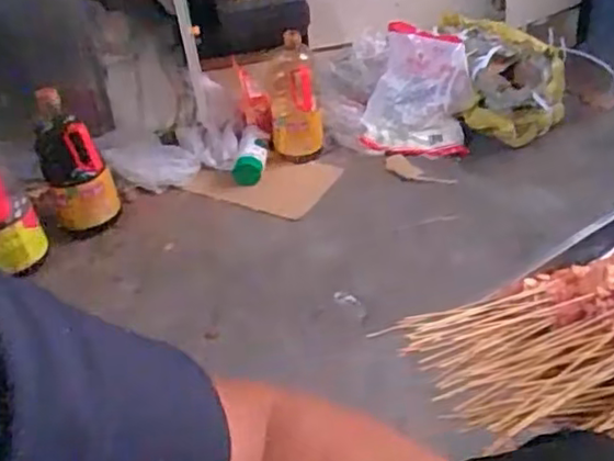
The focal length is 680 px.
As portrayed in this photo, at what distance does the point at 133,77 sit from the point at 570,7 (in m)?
1.10

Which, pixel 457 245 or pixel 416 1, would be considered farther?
pixel 416 1

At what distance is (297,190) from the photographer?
4.504 ft

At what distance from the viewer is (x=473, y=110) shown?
1.42 meters

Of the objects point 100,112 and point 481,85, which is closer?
point 481,85

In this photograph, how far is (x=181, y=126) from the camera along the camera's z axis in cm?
154.4

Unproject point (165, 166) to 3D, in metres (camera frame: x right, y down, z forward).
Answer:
(-0.297, -0.142, 1.491)

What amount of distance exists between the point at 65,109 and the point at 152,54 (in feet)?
1.04

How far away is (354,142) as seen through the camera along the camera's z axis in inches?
59.92

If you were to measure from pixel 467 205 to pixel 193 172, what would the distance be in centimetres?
58.0

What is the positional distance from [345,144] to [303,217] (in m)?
0.27

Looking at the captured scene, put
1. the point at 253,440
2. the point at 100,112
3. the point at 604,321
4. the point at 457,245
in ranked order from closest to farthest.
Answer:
the point at 253,440 → the point at 604,321 → the point at 457,245 → the point at 100,112

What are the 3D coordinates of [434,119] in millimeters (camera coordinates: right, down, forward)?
(282, -246, 1457)

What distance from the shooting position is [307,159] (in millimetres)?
1483

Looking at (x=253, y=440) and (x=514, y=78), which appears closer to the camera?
(x=253, y=440)

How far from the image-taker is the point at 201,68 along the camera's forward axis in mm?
1539

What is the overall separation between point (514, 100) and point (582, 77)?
350 millimetres

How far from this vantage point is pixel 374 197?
138.2cm

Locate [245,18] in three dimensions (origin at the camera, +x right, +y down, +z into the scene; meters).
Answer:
(-0.141, -0.486, 1.529)

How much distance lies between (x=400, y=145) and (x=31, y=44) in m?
0.82

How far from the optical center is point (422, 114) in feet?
4.79

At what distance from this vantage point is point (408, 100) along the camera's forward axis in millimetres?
1465

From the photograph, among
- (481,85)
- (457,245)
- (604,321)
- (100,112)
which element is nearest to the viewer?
(604,321)
